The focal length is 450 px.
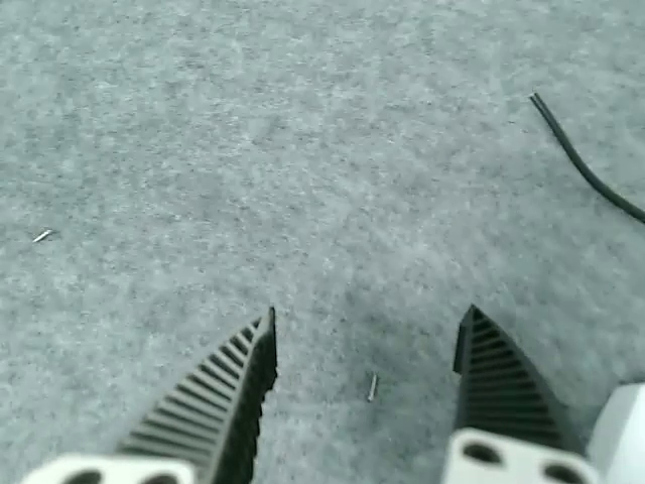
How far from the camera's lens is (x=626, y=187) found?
20.3 centimetres

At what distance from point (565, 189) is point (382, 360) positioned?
112 mm

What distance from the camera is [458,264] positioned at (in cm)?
19.4

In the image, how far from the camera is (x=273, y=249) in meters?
0.199

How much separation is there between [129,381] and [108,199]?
83 mm

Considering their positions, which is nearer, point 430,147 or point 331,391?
point 331,391

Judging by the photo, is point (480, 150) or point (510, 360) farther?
point (480, 150)

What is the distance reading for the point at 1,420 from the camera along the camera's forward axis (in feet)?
0.589

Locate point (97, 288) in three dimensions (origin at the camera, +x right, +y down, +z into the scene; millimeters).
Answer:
(-96, 20, 196)

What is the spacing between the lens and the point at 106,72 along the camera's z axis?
0.232 metres

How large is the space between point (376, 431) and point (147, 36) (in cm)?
22.0

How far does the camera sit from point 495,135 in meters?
0.214

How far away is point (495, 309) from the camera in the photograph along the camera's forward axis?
0.188m

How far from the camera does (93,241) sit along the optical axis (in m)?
0.204

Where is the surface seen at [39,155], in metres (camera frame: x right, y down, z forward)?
(-0.135, -0.042, 0.219)

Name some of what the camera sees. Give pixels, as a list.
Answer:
- black cable (585, 166)

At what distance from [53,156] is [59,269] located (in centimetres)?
5.8
